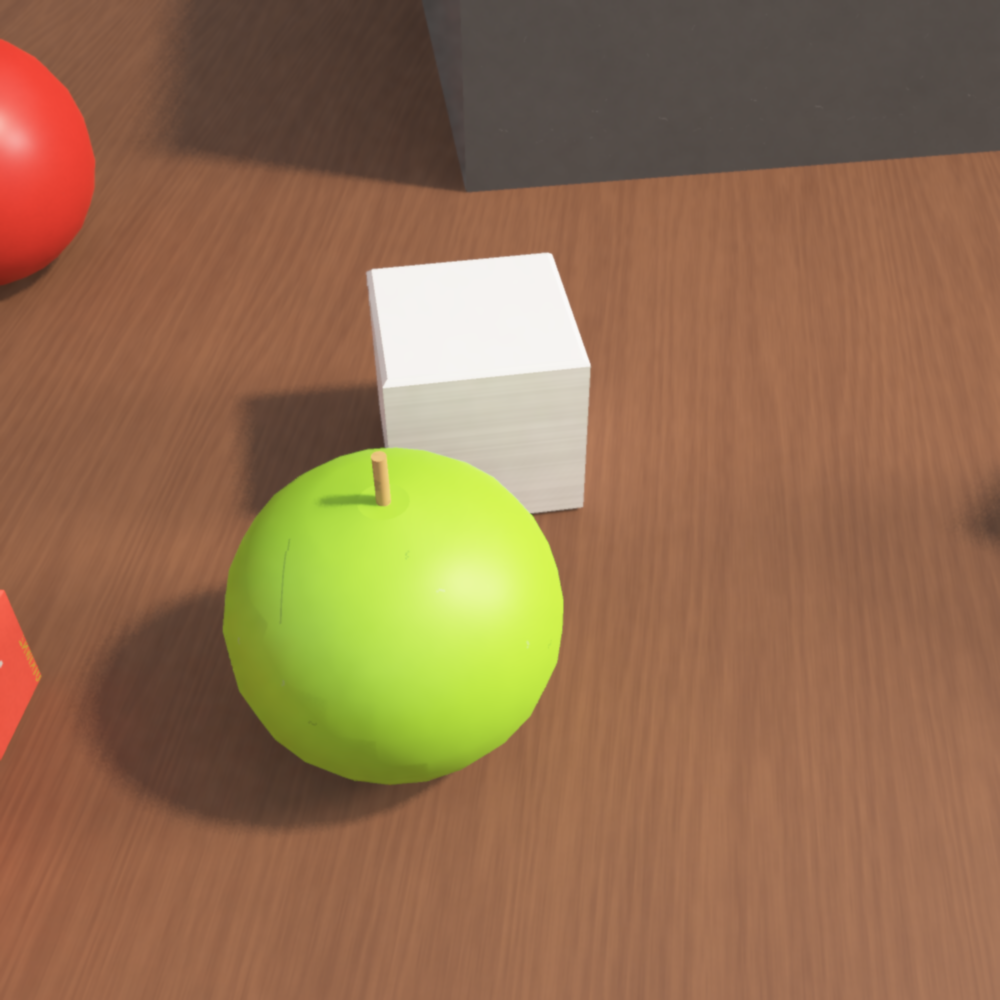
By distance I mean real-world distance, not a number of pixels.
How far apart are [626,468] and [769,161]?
0.16 m

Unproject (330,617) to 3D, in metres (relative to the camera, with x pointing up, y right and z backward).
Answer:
(-0.019, -0.027, -0.194)

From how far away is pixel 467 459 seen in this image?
0.27 meters

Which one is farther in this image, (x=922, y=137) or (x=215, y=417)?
(x=922, y=137)

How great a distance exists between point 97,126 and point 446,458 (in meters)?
0.27

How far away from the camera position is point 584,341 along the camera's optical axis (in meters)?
0.33

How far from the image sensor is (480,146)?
37.9 centimetres

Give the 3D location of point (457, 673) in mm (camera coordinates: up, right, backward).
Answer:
(-28, -7, -196)

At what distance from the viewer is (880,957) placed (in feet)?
0.67

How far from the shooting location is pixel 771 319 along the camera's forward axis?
13.28 inches

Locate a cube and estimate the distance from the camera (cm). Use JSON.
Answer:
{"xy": [485, 372], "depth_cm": 25.2}

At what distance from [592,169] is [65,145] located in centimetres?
16.0

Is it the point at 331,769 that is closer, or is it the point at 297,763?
the point at 331,769

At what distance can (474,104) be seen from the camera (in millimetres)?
369

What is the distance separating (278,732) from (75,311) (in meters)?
0.18

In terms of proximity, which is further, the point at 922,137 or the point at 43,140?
the point at 922,137

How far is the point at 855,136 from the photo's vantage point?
39.4 cm

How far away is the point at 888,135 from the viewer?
0.40 metres
